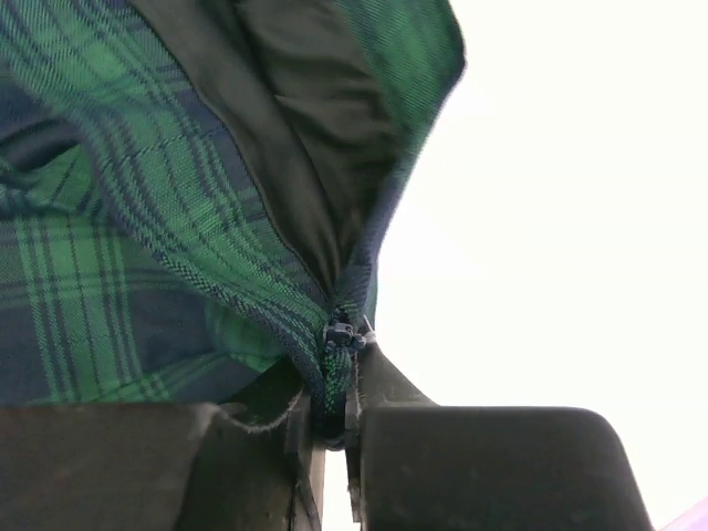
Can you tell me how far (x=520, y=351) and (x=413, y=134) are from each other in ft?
0.633

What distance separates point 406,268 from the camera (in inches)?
10.94

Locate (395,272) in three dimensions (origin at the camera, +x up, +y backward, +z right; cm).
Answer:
(-0.3, -27.6, 2.5)

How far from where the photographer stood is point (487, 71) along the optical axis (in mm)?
280

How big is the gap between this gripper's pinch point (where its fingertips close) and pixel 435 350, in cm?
15.4

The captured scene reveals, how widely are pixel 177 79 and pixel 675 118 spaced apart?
0.344 metres

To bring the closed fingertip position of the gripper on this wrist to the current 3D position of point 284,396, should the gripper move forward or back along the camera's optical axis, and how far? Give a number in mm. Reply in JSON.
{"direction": "back", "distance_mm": 68}

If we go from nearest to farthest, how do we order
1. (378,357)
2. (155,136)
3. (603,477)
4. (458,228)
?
(603,477) < (378,357) < (155,136) < (458,228)

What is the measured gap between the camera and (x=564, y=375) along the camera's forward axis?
0.316 m

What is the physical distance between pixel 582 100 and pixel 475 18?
0.310 ft

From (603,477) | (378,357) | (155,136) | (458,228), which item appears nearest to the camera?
(603,477)

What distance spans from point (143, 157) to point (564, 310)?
28.3 cm

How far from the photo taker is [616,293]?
32.1 cm

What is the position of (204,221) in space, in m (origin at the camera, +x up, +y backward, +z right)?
(0.016, -0.151, -0.052)

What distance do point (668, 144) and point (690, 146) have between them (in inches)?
0.82

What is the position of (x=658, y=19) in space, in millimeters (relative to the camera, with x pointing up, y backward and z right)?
(177, -307, 215)

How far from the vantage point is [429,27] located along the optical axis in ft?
0.549

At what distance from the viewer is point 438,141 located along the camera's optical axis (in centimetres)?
27.6

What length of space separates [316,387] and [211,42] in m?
0.142

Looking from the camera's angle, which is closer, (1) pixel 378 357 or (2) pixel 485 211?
(1) pixel 378 357

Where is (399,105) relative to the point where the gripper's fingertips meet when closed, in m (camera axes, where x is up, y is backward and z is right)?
(0.085, -0.027, 0.023)

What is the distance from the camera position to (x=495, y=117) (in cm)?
28.4

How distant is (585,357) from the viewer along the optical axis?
319 millimetres

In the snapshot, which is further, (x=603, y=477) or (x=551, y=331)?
(x=551, y=331)

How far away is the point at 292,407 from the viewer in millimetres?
74

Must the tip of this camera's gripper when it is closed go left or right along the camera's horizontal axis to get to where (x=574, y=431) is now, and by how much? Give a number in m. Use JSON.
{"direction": "right", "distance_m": 0.021}

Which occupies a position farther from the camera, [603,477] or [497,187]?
[497,187]
